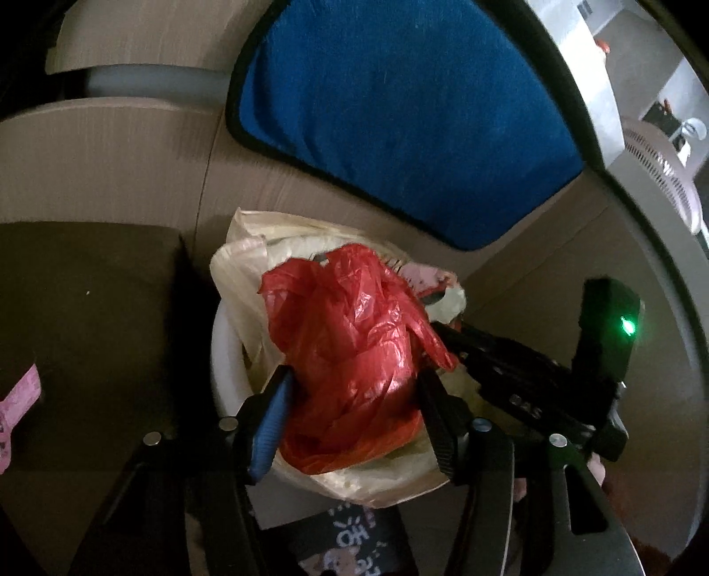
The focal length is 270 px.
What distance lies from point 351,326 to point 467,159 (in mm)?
203

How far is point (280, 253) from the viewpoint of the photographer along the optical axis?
0.208m

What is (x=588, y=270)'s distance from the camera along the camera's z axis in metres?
0.269

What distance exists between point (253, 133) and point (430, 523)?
0.659 m

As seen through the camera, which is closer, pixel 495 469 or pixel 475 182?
pixel 495 469

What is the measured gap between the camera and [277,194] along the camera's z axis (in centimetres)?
20.8

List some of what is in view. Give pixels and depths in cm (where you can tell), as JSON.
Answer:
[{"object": "cream bag", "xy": [244, 266]}, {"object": "dark brown cabinet", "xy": [89, 310]}, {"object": "white bin", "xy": [226, 381]}, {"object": "crumpled red plastic bag", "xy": [350, 355], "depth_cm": 10.0}]

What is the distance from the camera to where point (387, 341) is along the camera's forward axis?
0.342 feet

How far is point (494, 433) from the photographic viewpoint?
6.8 cm

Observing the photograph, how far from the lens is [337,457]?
0.100 metres

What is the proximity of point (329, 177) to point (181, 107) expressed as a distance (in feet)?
0.422

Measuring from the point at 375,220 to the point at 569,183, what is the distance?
11.22 inches

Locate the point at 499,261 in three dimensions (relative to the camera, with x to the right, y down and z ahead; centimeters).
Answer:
(23.0, -6.1, 39.0)

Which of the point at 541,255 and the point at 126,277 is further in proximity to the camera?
the point at 541,255

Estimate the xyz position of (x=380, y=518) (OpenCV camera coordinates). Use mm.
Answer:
(48, 430, 403)

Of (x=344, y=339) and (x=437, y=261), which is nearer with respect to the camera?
(x=344, y=339)

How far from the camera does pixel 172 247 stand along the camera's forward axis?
18.8 cm

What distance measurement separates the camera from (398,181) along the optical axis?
0.720ft
